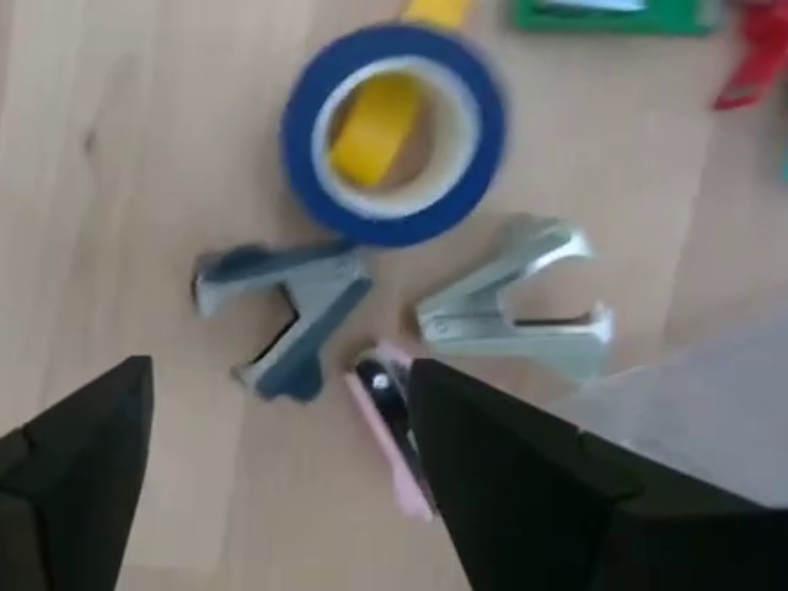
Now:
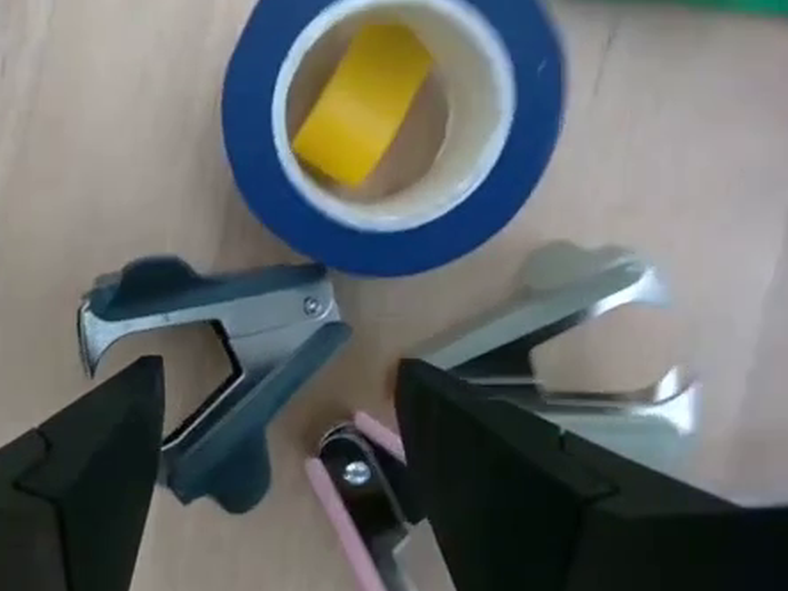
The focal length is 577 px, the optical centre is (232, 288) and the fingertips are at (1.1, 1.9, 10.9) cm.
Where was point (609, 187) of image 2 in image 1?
[556, 171]
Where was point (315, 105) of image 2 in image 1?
[342, 131]
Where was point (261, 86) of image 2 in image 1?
[306, 127]
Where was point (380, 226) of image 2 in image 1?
[388, 215]
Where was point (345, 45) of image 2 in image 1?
[361, 92]
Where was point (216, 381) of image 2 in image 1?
[283, 321]
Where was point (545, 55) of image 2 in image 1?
[493, 102]
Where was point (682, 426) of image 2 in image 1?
[605, 336]
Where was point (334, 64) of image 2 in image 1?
[354, 104]
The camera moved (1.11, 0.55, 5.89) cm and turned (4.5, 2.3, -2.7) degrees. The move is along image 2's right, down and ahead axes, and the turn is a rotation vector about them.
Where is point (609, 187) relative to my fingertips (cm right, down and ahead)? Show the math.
Match in image 1: (556, 171)
Lens distortion: small
Corrected for the turn = (556, 171) rotated by (-4.5, -2.3, 2.7) degrees = (527, 234)
Shift in x = 527 - 609 = -82 px
Pixels from centre = 527 - 232 = 295 px
Depth = (focal length · move right - pixels from centre · move ahead) / shift = (577 · 1.11 - 295 · 5.89) / (-82) = (640.47 - 1737.55) / (-82) = -1097.08 / (-82) = 13.4 cm
Right of the camera ≈ 8.9 cm
Down from the camera ≈ -2.4 cm
From the fingertips = (right, down, depth) - fingertips = (8.9, -2.4, 13.4) - (1.1, 1.9, 10.9) = (7.8, -4.3, 2.5) cm
Between the fingers? no
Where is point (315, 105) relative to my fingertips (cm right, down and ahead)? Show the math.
Match in image 1: (342, 131)
Lens distortion: small
Corrected for the turn = (342, 131) rotated by (-4.5, -2.3, 2.7) degrees = (322, 184)
Shift in y = 184 - 105 = 79 px
Pixels from centre = 184 - 288 = -104 px
Depth = (focal length · move down - pixels from centre · move ahead) / shift = (577 · 0.55 - (-104) · 5.89) / 79 = (317.35 - (-612.56)) / 79 = 929.91 / 79 = 11.8 cm
Right of the camera = (x - centre x) · depth / focal length = (315 - 232) · 11.8 / 577 = 1.7 cm
Down from the camera = (y - centre y) · depth / focal length = (105 - 288) · 11.8 / 577 = -3.7 cm
From the fingertips = (right, down, depth) - fingertips = (1.7, -3.7, 11.8) - (1.1, 1.9, 10.9) = (0.6, -5.6, 0.9) cm
Between the fingers? no
